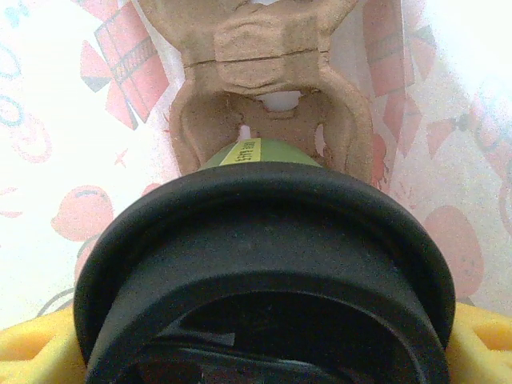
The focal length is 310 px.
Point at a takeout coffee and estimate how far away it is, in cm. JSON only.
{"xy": [264, 265], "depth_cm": 5.1}
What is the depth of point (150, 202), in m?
0.062
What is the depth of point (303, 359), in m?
0.067
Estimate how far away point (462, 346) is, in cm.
6.4
